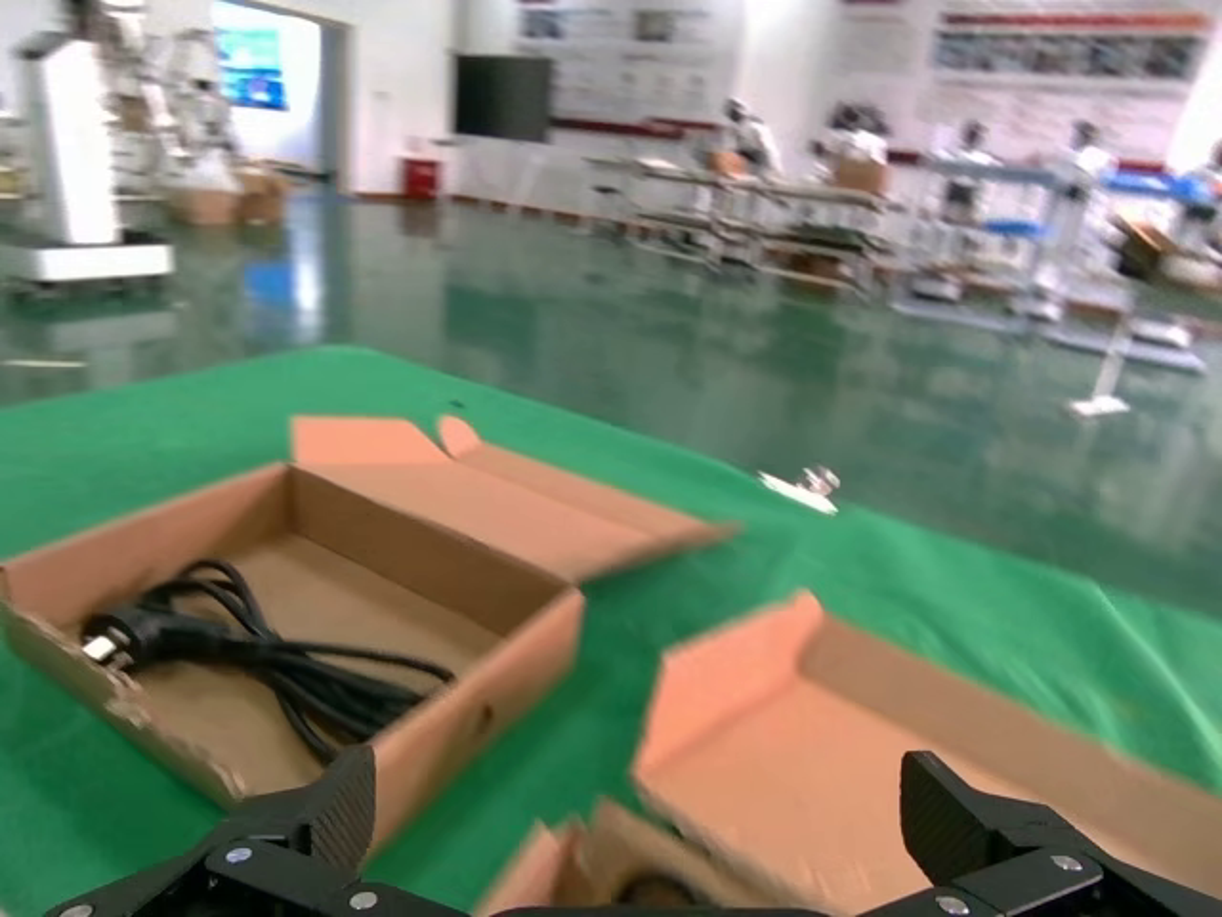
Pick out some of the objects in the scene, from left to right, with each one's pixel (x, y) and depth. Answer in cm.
1. white robot: [73, 232]; 396.1 cm
2. open cardboard box: [199, 207]; 579.0 cm
3. open cardboard box: [266, 191]; 619.0 cm
4. black power cable: [327, 705]; 35.8 cm
5. red box: [421, 176]; 710.8 cm
6. open cardboard box: [468, 556]; 45.1 cm
7. black television screen: [497, 96]; 670.5 cm
8. open cardboard box: [575, 864]; 28.7 cm
9. white robot: [751, 140]; 531.8 cm
10. open cardboard box: [776, 740]; 37.7 cm
11. white robot: [858, 132]; 496.1 cm
12. open cardboard box: [863, 176]; 485.6 cm
13. white robot: [951, 237]; 498.9 cm
14. white robot: [1081, 169]; 444.1 cm
15. open cardboard box: [1146, 253]; 299.8 cm

